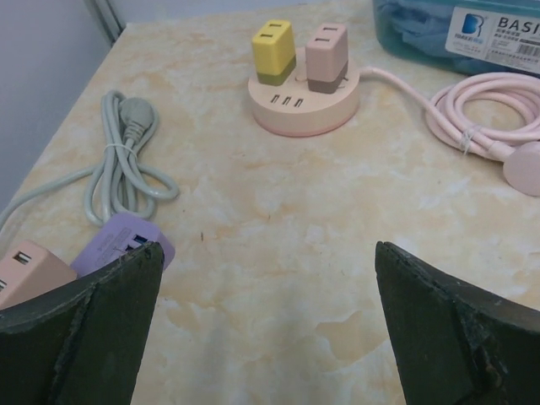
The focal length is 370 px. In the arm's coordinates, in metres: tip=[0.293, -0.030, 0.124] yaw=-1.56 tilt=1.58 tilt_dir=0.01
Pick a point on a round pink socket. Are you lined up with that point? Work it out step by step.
Round pink socket: pixel (536, 168)
Spot straight below the gripper: (293, 342)
Offset right in the image ≈ 0.177 m
Offset up in the image ≈ 0.100 m
Image right, in the arm's axes = (cos(yaw), sin(yaw)) = (cos(-1.56), sin(-1.56)) = (0.011, -1.000)
Image up, in the arm's axes = (-sin(yaw), cos(yaw)) = (1.000, 0.011)
Move = offset right * image right + offset up * image up = 0.177 * (0.011, -1.000) + 0.100 * (1.000, 0.011) = (0.102, -0.176) m
New position = tip + move = (0.293, -0.030) + (0.102, -0.176) = (0.395, -0.206) m
Distance to move = sqrt(0.102^2 + (-0.176)^2) = 0.203 m
Lined up (within 0.02 m)? 0.203 >= 0.02, so no
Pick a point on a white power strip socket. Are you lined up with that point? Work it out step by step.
White power strip socket: pixel (294, 111)
Spot straight below the gripper: (293, 342)
Offset right in the image ≈ 0.013 m
Offset up in the image ≈ 0.190 m
Image right, in the arm's axes = (cos(yaw), sin(yaw)) = (cos(-1.56), sin(-1.56)) = (0.011, -1.000)
Image up, in the arm's axes = (-sin(yaw), cos(yaw)) = (1.000, 0.011)
Move = offset right * image right + offset up * image up = 0.013 * (0.011, -1.000) + 0.190 * (1.000, 0.011) = (0.190, -0.011) m
New position = tip + move = (0.293, -0.030) + (0.190, -0.011) = (0.483, -0.041) m
Distance to move = sqrt(0.190^2 + (-0.011)^2) = 0.190 m
Lined up (within 0.02 m)? 0.190 >= 0.02, so no
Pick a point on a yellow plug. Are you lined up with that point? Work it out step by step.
Yellow plug: pixel (272, 41)
Spot straight below the gripper: (293, 342)
Offset right in the image ≈ -0.001 m
Offset up in the image ≈ 0.231 m
Image right, in the arm's axes = (cos(yaw), sin(yaw)) = (cos(-1.56), sin(-1.56)) = (0.011, -1.000)
Image up, in the arm's axes = (-sin(yaw), cos(yaw)) = (1.000, 0.011)
Move = offset right * image right + offset up * image up = -0.001 * (0.011, -1.000) + 0.231 * (1.000, 0.011) = (0.231, 0.004) m
New position = tip + move = (0.293, -0.030) + (0.231, 0.004) = (0.524, -0.026) m
Distance to move = sqrt(0.231^2 + 0.004^2) = 0.231 m
Lined up (within 0.02 m)? 0.231 >= 0.02, so no
